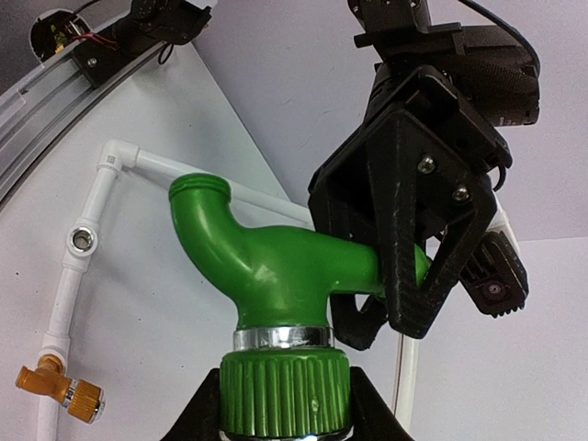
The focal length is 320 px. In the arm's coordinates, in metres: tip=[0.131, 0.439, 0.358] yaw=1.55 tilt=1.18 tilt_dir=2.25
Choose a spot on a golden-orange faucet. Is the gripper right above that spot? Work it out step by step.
Golden-orange faucet: at (80, 397)
Going straight down, the gripper lands at: (13, 293)
Error right in the picture ≈ 0.025 m
Error up in the picture ≈ -0.079 m
Picture right, in the arm's axes = (cos(yaw), sin(yaw)) = (cos(1.55), sin(1.55)) = (0.021, 1.000)
Picture up, in the arm's axes = (-sin(yaw), cos(yaw)) = (-1.000, 0.021)
Move = error right · picture right + error up · picture up = 0.025 · (0.021, 1.000) + (-0.079) · (-1.000, 0.021) = (0.080, 0.023) m
Target = tip + move = (0.131, 0.439) + (0.080, 0.023) = (0.211, 0.462) m
Length of the move = √(0.080² + 0.023²) = 0.083 m
Lined up (within 0.02 m)? 0.083 ≥ 0.02, so no
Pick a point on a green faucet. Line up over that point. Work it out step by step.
Green faucet: at (285, 388)
Going straight down, the gripper lands at: (13, 293)
Error right in the picture ≈ -0.027 m, after correcting for the viewing angle (in raw pixels, the point is right of the landing spot)
Error up in the picture ≈ 0.008 m, after correcting for the viewing angle (in raw pixels, the point is below the landing spot)
Picture right, in the arm's axes = (cos(yaw), sin(yaw)) = (cos(1.55), sin(1.55)) = (0.021, 1.000)
Picture up, in the arm's axes = (-sin(yaw), cos(yaw)) = (-1.000, 0.021)
Move = error right · picture right + error up · picture up = -0.027 · (0.021, 1.000) + 0.008 · (-1.000, 0.021) = (-0.009, -0.027) m
Target = tip + move = (0.131, 0.439) + (-0.009, -0.027) = (0.122, 0.412) m
Length of the move = √((-0.009)² + (-0.027)²) = 0.028 m
Lined up to begin with (within 0.02 m)? 0.028 ≥ 0.02, so no
